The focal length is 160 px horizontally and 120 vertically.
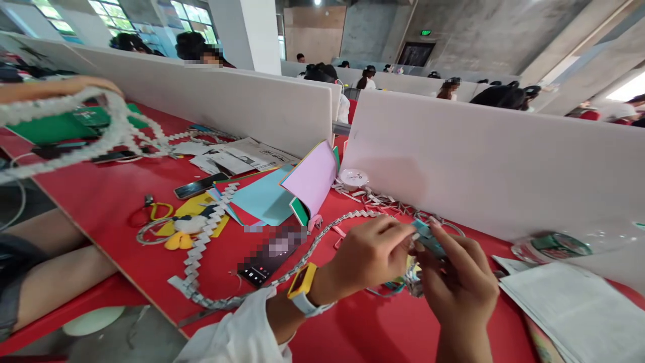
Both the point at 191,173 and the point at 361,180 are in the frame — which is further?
the point at 191,173

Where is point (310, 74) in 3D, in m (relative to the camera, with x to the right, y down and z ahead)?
(-0.082, -0.786, 0.862)

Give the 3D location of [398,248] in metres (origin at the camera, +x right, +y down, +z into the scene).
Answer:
(0.084, 0.100, 0.182)

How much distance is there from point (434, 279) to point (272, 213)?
41.5cm

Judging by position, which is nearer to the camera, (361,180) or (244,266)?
(244,266)

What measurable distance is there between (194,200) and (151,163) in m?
0.380

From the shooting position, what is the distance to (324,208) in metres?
0.511

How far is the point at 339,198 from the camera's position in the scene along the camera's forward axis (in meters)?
0.554

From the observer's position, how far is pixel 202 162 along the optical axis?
64.6 centimetres

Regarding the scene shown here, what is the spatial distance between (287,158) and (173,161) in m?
0.467

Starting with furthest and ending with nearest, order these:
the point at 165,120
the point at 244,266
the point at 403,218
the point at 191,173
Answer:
the point at 165,120 > the point at 191,173 > the point at 403,218 > the point at 244,266

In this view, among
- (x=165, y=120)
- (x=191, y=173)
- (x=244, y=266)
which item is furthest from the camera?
(x=165, y=120)

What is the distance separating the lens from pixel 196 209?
0.480m

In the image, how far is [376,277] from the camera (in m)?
0.161

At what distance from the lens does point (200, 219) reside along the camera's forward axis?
406 mm

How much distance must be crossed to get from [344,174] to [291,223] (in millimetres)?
257

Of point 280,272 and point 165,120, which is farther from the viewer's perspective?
point 165,120

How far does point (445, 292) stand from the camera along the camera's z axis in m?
0.159

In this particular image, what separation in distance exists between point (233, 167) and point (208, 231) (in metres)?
0.317

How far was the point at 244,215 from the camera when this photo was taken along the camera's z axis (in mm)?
454

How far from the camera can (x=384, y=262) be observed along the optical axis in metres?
0.157

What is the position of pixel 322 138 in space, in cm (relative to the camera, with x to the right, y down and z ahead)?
(-1.2, -20.3, 54.1)

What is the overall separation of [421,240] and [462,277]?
0.168 ft
